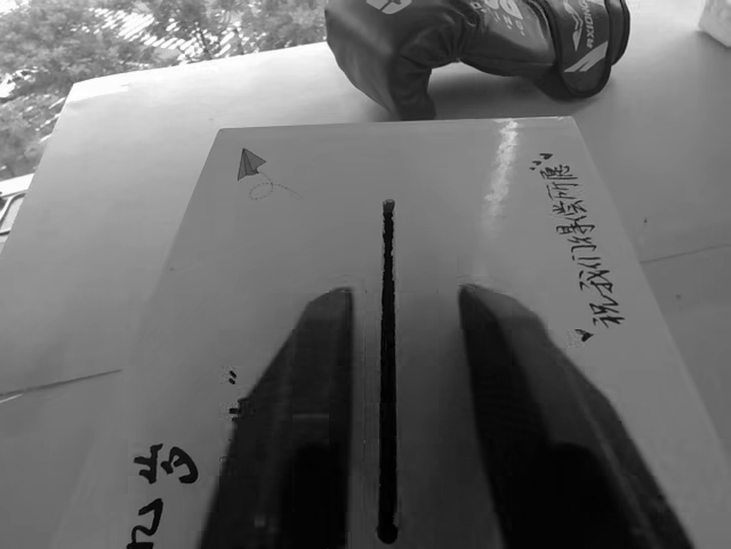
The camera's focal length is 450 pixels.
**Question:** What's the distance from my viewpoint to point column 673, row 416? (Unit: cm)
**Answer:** around 9.3 centimeters

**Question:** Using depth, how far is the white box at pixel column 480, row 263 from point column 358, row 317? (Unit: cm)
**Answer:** around 3.6 centimeters

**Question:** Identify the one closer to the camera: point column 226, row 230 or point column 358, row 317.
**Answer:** point column 358, row 317

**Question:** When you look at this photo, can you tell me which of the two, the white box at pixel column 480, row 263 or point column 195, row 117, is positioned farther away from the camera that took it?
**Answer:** point column 195, row 117

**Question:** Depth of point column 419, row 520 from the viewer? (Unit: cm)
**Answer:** around 8.1 centimeters

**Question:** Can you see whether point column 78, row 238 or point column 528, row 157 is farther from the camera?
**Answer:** point column 78, row 238

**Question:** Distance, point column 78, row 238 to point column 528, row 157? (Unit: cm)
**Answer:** around 29.3 centimeters

